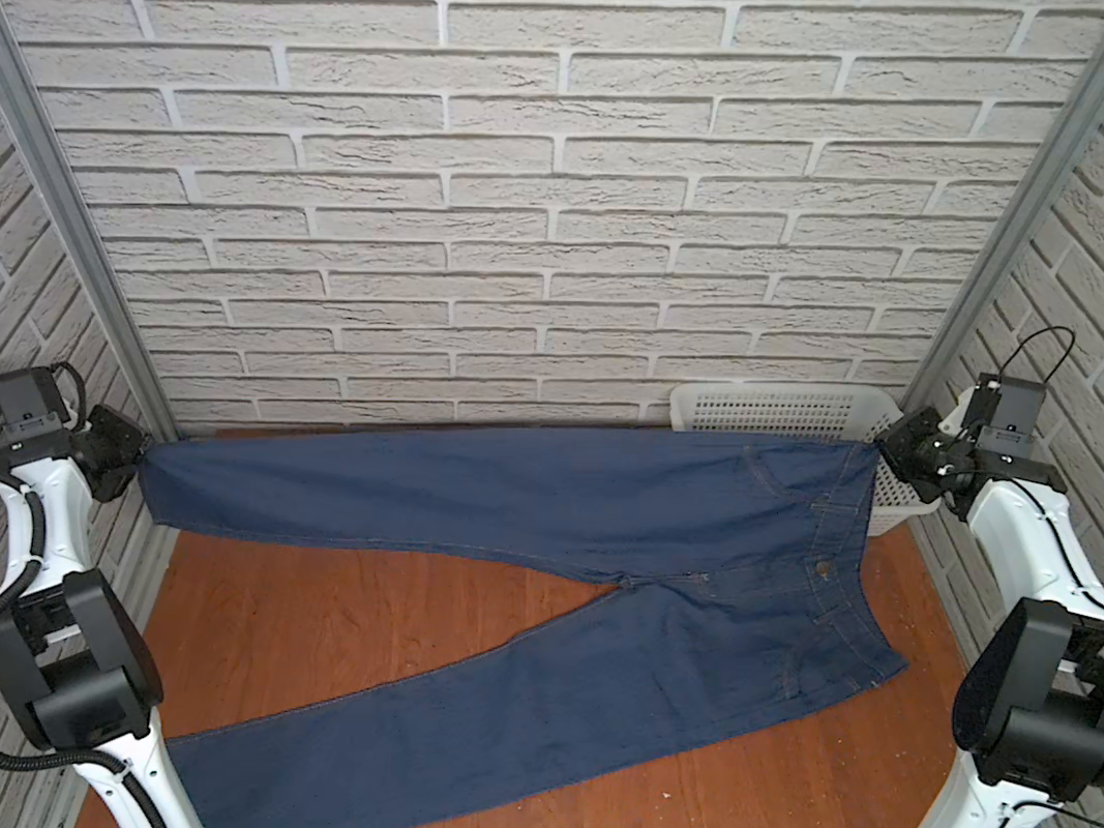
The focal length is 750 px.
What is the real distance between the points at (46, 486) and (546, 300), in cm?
69.0
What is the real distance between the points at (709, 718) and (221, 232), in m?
0.890
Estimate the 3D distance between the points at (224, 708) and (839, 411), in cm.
102.8
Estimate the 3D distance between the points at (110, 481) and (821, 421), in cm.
105.2
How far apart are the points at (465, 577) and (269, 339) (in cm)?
46.9
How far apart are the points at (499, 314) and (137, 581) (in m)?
0.665
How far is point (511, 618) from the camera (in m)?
1.030
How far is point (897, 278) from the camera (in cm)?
106.2
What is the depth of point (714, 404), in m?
1.210
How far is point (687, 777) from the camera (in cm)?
90.0
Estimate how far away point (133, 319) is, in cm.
108.9
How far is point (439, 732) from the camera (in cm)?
92.8
